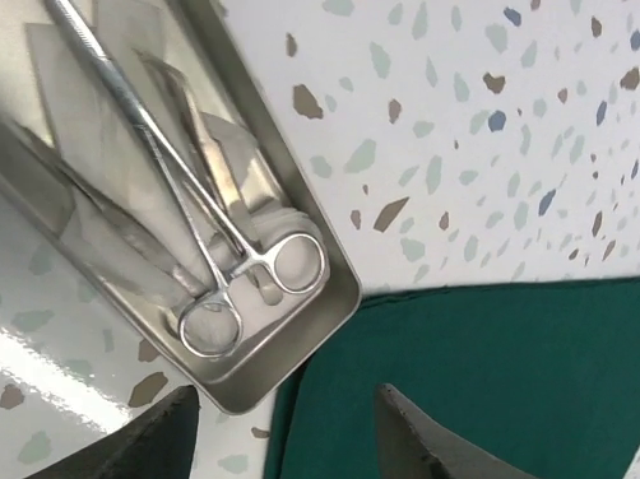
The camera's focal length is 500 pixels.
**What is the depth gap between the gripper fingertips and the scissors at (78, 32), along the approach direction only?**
The scissors at (78, 32): 9.4 cm.

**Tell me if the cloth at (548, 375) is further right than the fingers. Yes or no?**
yes

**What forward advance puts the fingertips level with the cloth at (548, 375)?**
Something like 16.6 cm.

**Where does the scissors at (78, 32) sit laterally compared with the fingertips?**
Roughly 6.8 cm left.

